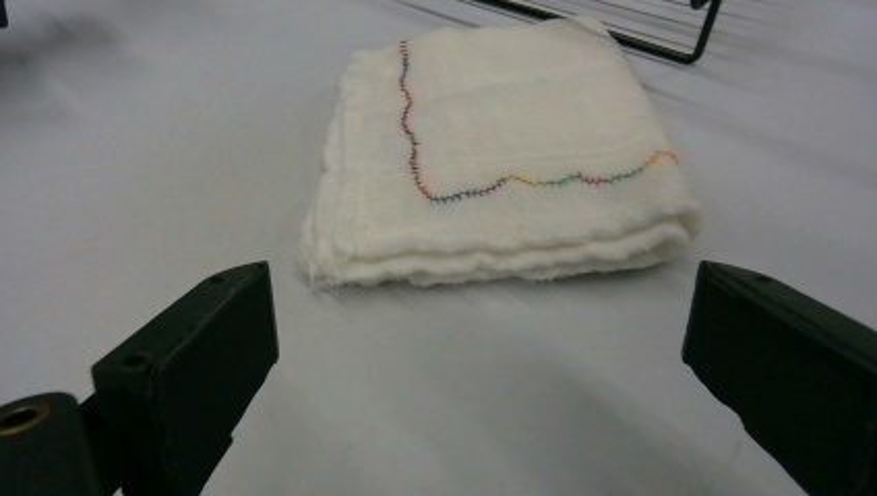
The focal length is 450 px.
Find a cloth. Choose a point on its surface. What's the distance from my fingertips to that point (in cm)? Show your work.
Where the fingertips would meet: at (473, 273), depth: about 11.2 cm
Cloth: at (497, 164), depth: about 17.1 cm
Forward = object depth - fingertip depth = 17.1 - 11.2 = 5.9 cm
Right of the fingertips: about 1.4 cm
Down from the fingertips: about -3.8 cm
Total distance = sqrt(forward^2 + right^2 + down^2) = sqrt(5.9^2 + 1.4^2 + (-3.8)^2) = 7.2 cm
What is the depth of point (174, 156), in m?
0.232
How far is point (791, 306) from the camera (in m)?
0.071
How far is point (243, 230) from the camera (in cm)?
19.3
